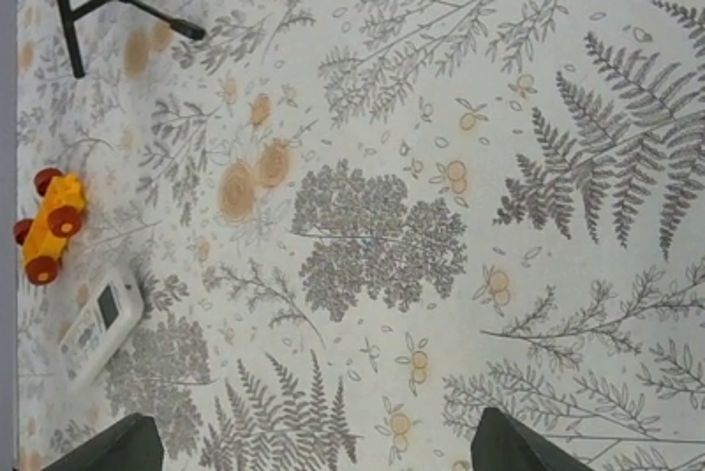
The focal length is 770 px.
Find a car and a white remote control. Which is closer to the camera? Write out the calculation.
Car: pixel (46, 230), depth: about 67.6 cm
White remote control: pixel (108, 318), depth: about 60.2 cm
Compare the depths: 60.2 < 67.6
Closer to the camera: white remote control
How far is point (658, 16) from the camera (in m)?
0.301
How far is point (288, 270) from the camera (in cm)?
46.8
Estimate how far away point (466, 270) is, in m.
0.370
